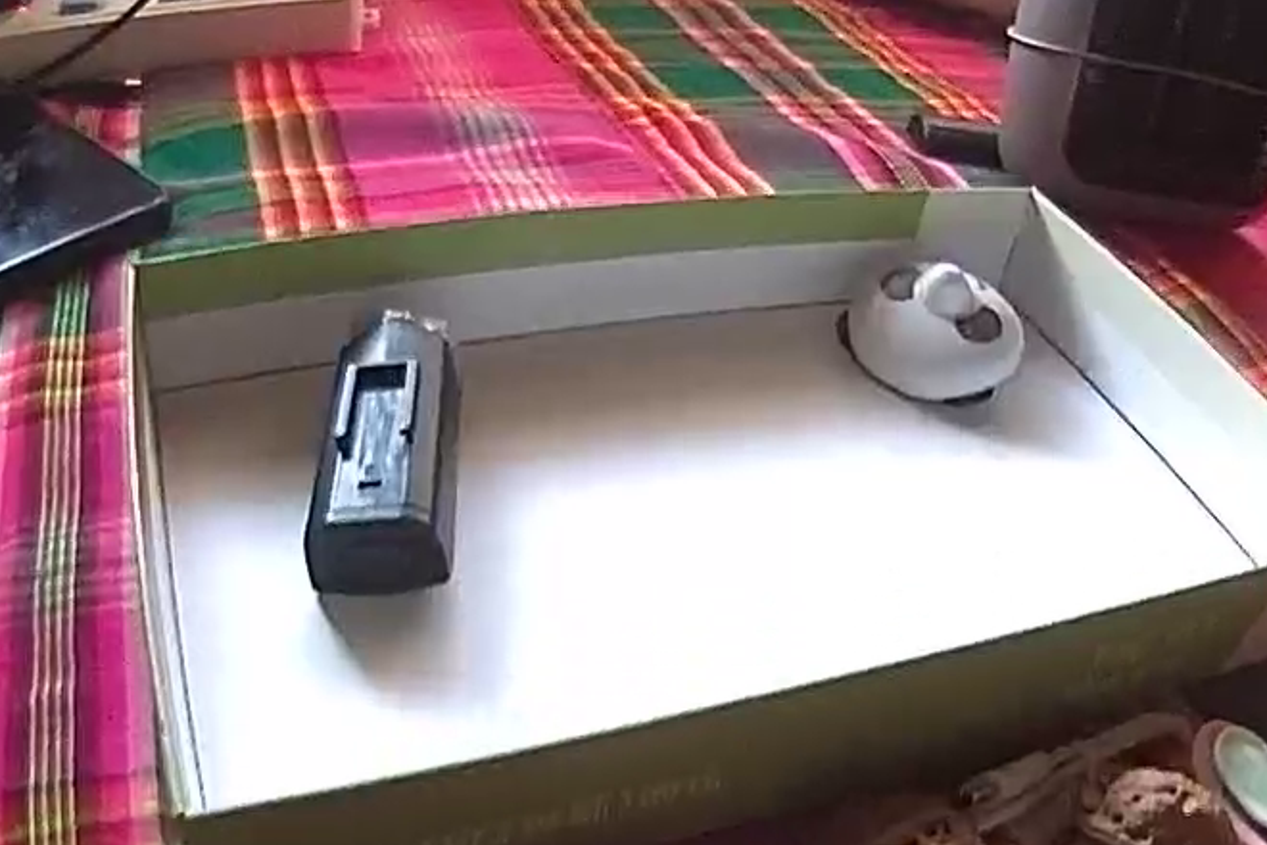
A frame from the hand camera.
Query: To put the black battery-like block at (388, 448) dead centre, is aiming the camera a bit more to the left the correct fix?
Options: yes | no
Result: yes
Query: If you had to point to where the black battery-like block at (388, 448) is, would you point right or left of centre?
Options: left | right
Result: left
